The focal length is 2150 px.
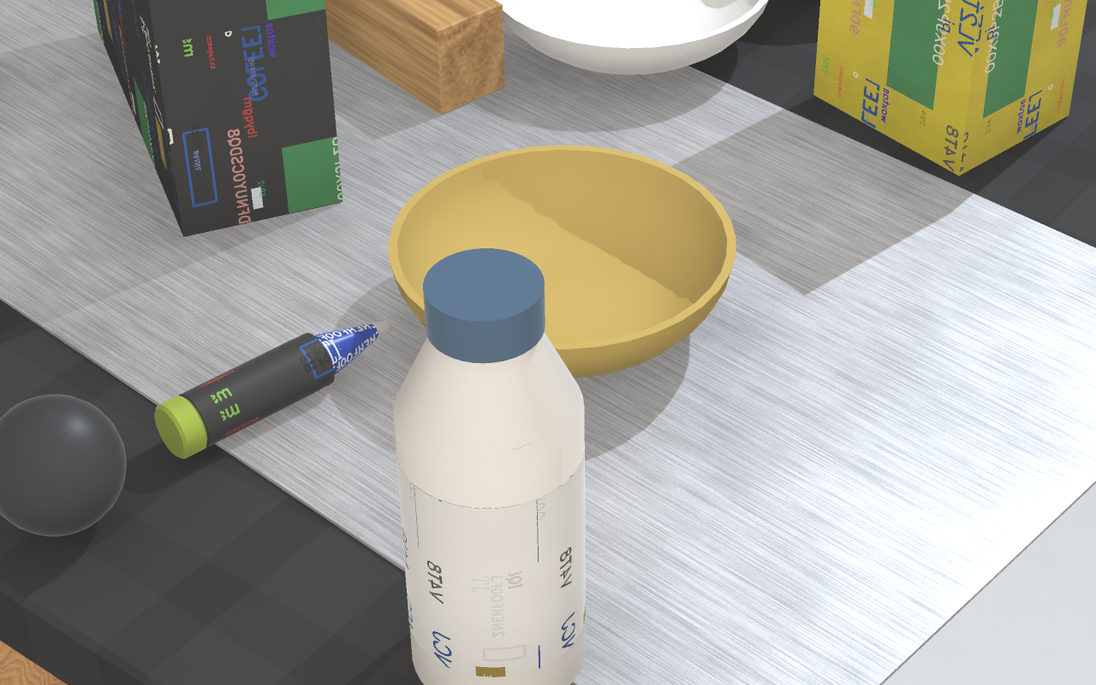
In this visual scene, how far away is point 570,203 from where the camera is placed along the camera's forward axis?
0.756 metres

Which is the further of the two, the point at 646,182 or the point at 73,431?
the point at 646,182

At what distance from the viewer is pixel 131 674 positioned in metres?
0.609

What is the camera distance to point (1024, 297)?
0.735 metres

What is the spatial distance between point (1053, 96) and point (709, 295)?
0.668ft

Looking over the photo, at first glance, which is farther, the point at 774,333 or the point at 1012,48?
the point at 1012,48

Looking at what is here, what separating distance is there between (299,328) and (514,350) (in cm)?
21.5

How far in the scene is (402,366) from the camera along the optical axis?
0.710m

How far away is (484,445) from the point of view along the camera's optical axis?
0.533 metres

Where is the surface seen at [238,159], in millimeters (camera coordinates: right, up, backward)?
(-109, 64, -758)

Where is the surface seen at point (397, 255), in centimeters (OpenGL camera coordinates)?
(-4.9, 2.8, -70.4)

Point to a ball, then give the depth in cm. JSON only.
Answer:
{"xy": [58, 465], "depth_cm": 62.4}

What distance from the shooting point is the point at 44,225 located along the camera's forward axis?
77.6cm

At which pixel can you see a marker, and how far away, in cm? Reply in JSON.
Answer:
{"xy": [259, 387], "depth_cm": 67.8}

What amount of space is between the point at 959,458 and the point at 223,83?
278 mm

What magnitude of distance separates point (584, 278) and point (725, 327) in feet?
0.173

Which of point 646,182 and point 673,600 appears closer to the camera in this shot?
point 673,600

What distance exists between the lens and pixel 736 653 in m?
0.607

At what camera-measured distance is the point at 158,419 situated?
26.51 inches
